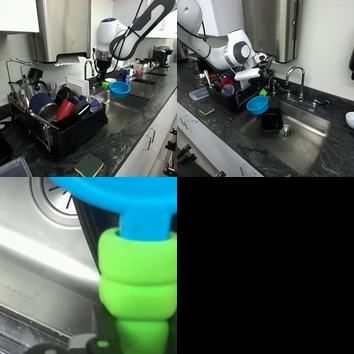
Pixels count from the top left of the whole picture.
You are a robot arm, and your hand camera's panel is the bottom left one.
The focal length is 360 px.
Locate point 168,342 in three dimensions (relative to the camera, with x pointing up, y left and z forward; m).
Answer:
(-0.035, -0.036, 0.165)

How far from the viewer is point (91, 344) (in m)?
0.127

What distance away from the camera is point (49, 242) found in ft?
1.735

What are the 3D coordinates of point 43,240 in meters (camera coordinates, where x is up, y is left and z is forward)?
(0.037, 0.066, 0.530)

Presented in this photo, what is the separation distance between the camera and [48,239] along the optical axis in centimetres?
52.9

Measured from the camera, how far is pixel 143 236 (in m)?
0.150

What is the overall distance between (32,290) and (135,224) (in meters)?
0.360

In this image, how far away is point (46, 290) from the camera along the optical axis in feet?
1.644

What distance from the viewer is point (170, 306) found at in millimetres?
153

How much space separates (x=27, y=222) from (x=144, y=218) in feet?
1.317

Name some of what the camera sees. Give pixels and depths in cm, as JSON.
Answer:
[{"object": "ribbed green handle", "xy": [141, 279], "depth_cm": 14.9}]

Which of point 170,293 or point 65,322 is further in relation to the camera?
point 65,322

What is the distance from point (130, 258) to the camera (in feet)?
0.490

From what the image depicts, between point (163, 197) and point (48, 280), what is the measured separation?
0.390 m

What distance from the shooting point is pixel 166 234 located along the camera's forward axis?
0.150 metres

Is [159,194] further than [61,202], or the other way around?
[61,202]

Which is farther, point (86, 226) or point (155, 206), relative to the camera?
point (86, 226)

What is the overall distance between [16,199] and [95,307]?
0.393 metres
